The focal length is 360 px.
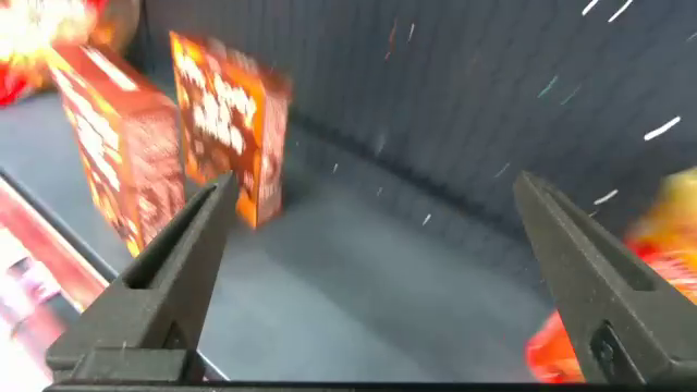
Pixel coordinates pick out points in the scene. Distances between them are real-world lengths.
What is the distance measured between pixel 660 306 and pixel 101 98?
310 mm

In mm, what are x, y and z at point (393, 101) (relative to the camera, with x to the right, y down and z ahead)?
(61, -119, 445)

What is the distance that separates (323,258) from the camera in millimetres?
405

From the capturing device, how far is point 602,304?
0.256 ft

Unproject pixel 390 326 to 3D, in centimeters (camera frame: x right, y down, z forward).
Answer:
(4.5, 12.8, 35.4)

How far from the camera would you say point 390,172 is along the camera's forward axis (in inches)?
18.69

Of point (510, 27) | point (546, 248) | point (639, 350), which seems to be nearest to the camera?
point (639, 350)

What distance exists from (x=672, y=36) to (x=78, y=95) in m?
0.479

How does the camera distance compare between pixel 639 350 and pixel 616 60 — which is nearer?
pixel 639 350

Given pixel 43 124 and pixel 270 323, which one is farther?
pixel 43 124

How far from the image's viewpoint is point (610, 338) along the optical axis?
0.076 m

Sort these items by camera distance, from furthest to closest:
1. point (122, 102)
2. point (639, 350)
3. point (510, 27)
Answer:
point (510, 27)
point (122, 102)
point (639, 350)

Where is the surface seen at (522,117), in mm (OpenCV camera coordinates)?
(188, -85, 377)

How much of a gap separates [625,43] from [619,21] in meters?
0.020

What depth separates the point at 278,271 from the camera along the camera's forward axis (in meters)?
0.380

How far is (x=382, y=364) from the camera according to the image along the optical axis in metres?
0.325

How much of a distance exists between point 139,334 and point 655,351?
0.310 ft

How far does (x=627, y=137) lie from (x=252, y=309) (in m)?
0.395

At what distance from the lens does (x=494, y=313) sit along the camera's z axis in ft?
1.269

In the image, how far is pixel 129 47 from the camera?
0.649m

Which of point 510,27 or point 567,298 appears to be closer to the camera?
point 567,298

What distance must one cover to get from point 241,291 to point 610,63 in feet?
1.334

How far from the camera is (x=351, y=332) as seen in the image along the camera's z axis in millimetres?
343
